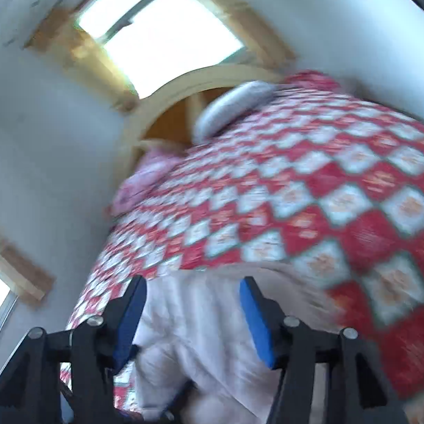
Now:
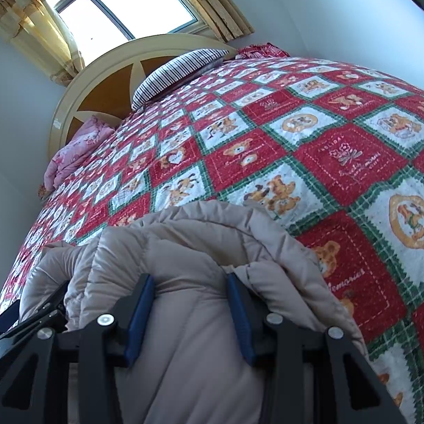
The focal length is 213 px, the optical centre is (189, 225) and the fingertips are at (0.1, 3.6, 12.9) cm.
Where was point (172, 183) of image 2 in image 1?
[259, 243]
